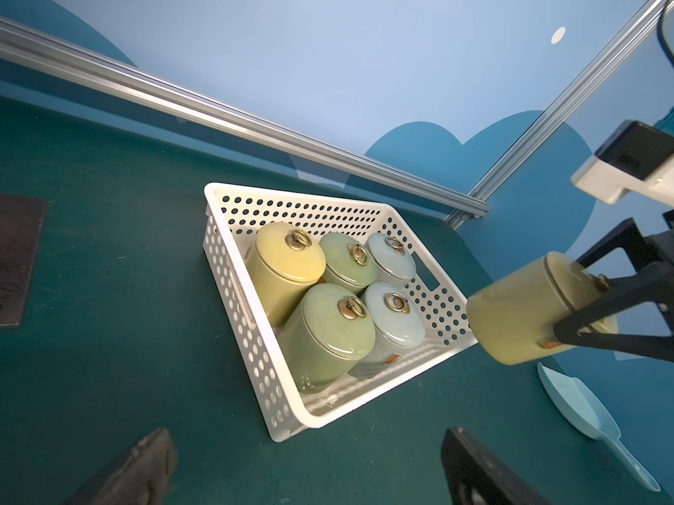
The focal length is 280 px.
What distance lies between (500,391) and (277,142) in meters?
0.517

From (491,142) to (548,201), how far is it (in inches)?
7.24

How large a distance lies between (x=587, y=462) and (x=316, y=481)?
49.5 cm

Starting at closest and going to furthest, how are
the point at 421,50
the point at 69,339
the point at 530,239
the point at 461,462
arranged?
the point at 461,462
the point at 69,339
the point at 421,50
the point at 530,239

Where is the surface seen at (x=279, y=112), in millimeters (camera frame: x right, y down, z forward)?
(-102, -222, 492)

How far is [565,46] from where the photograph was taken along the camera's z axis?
632 millimetres

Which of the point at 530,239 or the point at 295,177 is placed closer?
the point at 295,177

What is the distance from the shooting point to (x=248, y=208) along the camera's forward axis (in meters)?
0.340

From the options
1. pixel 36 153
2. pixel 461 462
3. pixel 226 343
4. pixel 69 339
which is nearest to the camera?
pixel 461 462

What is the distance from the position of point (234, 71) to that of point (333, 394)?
0.443 m

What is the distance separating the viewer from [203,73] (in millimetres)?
412

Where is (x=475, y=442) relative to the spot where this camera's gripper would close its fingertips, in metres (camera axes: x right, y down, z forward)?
(0.048, -0.007, -0.011)

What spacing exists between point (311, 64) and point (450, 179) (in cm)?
46.7

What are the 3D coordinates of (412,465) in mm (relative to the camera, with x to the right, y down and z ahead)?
(79, 213, 298)

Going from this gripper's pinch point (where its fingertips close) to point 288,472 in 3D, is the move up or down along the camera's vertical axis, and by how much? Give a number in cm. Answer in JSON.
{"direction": "down", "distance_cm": 12.0}

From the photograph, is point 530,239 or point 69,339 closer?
point 69,339

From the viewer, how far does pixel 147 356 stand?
22.4 cm

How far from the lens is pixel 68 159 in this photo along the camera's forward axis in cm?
31.0

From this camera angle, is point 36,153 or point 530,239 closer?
point 36,153

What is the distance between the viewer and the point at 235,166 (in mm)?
482

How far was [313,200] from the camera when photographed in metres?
0.395

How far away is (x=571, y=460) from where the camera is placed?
1.484 ft

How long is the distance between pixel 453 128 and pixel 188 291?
0.625 metres

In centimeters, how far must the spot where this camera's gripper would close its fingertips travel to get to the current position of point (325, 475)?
20.1

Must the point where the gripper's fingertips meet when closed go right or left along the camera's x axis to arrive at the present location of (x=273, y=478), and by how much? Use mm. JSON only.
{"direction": "left", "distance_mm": 43}

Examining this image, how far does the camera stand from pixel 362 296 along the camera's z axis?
0.307 m

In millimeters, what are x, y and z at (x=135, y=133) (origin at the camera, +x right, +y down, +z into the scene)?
(-300, -165, 402)
